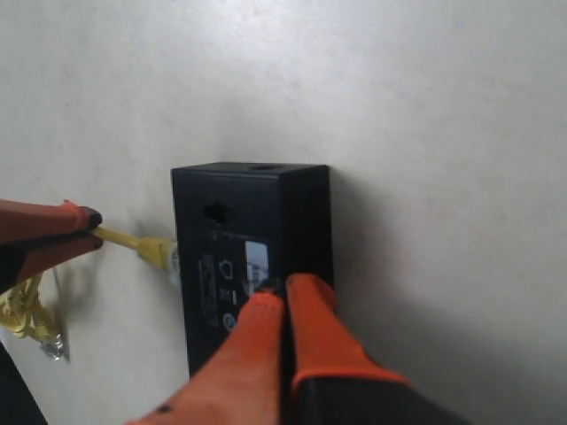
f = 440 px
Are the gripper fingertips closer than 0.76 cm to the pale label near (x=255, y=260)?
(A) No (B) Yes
A
